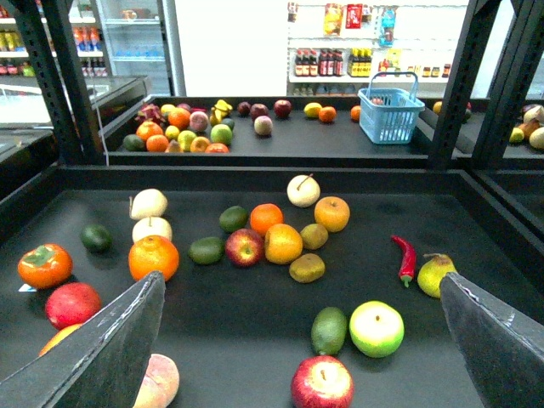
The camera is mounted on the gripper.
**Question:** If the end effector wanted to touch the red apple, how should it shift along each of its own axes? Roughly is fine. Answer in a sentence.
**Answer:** Shift 6 centimeters right, 34 centimeters down and 19 centimeters forward.

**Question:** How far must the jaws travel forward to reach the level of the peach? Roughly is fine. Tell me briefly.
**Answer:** 19 centimeters ahead.

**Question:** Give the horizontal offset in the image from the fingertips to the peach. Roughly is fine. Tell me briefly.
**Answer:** About 16 centimeters left, I think.

